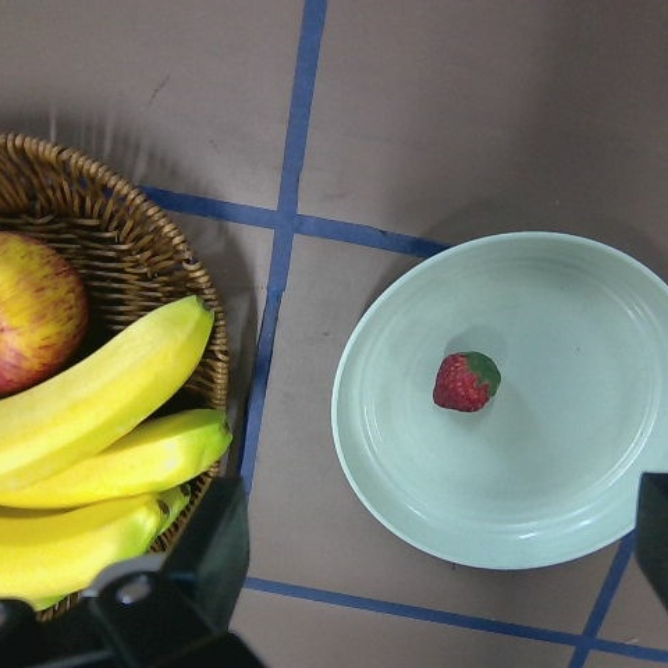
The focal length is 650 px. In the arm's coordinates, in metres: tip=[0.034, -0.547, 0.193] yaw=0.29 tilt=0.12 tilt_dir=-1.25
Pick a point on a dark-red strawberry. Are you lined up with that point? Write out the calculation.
Dark-red strawberry: pixel (468, 379)
Where the gripper would land: (422, 295)
Offset right in the picture ≈ 0.022 m
Offset up in the picture ≈ -0.040 m
Picture right, in the arm's axes = (cos(yaw), sin(yaw)) = (cos(0.29), sin(0.29)) = (0.958, 0.286)
Picture up, in the arm's axes = (-sin(yaw), cos(yaw)) = (-0.286, 0.958)
Move = offset right × picture right + offset up × picture up = 0.022 × (0.958, 0.286) + (-0.040) × (-0.286, 0.958) = (0.033, -0.032) m
Target = tip + move = (0.034, -0.547) + (0.033, -0.032) = (0.067, -0.579) m
Length of the move = √(0.033² + (-0.032)²) = 0.046 m
Lined up (within 0.02 m)? 0.046 ≥ 0.02, so no
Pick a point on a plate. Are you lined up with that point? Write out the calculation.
Plate: pixel (519, 483)
Where the gripper would land: (422, 295)
Offset right in the picture ≈ 0.056 m
Offset up in the picture ≈ -0.117 m
Picture right, in the arm's axes = (cos(yaw), sin(yaw)) = (cos(0.29), sin(0.29)) = (0.958, 0.286)
Picture up, in the arm's axes = (-sin(yaw), cos(yaw)) = (-0.286, 0.958)
Move = offset right × picture right + offset up × picture up = 0.056 × (0.958, 0.286) + (-0.117) × (-0.286, 0.958) = (0.087, -0.096) m
Target = tip + move = (0.034, -0.547) + (0.087, -0.096) = (0.121, -0.643) m
Length of the move = √(0.087² + (-0.096)²) = 0.130 m
Lined up (within 0.02 m)? 0.130 ≥ 0.02, so no
